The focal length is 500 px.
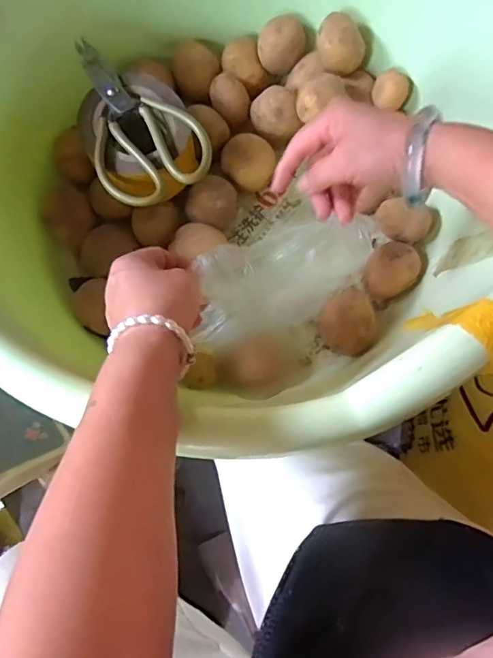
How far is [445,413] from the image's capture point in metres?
0.560

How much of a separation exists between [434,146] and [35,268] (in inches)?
15.17

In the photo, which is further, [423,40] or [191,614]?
[423,40]

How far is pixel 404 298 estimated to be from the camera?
22.31 inches

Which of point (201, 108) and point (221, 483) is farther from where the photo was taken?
point (201, 108)

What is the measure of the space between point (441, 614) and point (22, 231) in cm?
48.8

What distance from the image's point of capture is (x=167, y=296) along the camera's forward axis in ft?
1.069

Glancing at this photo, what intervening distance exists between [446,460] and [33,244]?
0.509 metres

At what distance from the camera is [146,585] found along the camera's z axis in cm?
22.5

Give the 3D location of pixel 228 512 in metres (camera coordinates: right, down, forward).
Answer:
(-0.017, 0.177, 0.478)

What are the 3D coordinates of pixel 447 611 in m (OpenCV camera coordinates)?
(0.122, 0.171, 0.301)

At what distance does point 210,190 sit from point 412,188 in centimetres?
26.8

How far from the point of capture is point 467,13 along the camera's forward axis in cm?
48.2

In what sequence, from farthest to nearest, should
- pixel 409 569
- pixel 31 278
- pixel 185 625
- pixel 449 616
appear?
pixel 31 278 → pixel 185 625 → pixel 409 569 → pixel 449 616

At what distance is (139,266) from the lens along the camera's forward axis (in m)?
0.346

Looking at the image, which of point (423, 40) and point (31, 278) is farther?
point (423, 40)

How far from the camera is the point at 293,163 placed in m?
0.400

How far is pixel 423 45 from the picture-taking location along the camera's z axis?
1.785ft

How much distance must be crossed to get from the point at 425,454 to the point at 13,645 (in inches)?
19.83

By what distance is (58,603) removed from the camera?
20.2 cm

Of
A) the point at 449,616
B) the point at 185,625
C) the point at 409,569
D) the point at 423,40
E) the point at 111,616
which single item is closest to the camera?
the point at 111,616

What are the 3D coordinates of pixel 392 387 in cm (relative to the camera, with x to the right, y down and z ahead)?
(9.6, 3.8, 32.7)

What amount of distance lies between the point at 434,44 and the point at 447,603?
529 mm
